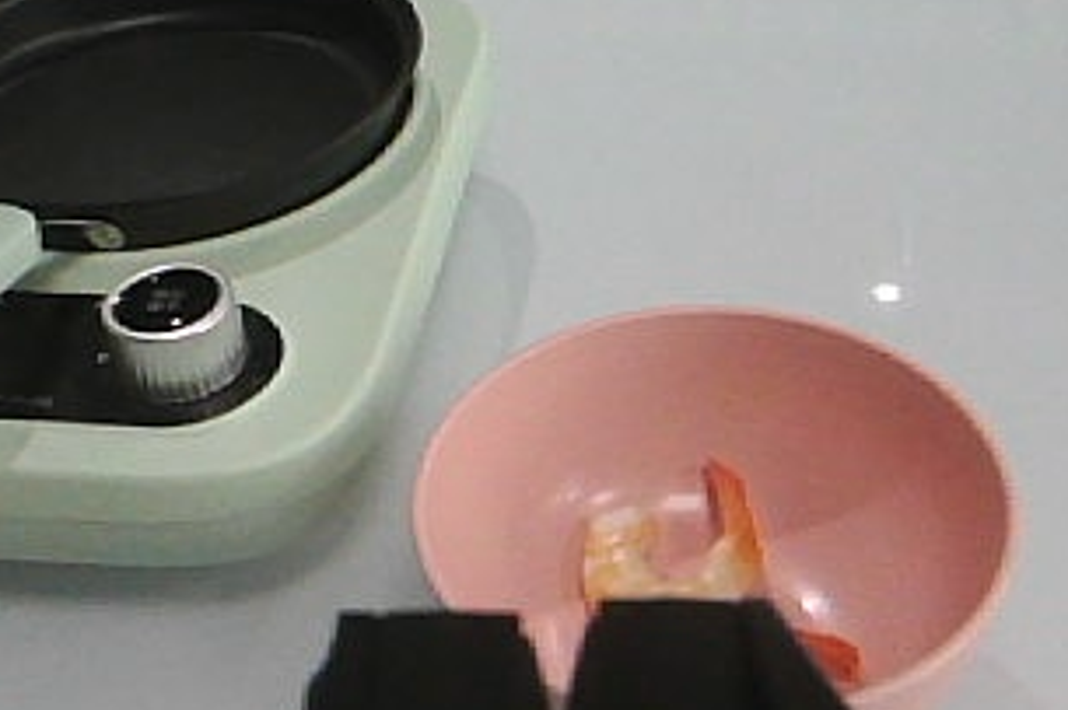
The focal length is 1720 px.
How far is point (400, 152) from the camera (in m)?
0.498
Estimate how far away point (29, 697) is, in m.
0.419
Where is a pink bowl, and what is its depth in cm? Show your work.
Pixel: (873, 477)
Opposite edges: (422, 470), (1005, 546)
Size in the image = √((1005 - 422)² + (546 - 470)²) = 588 px
Real size ≈ 12.8 cm
Depth = focal length × real size / size in the image = 1720 × 12.8 / 588 = 37.4 cm
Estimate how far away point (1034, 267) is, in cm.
53.7
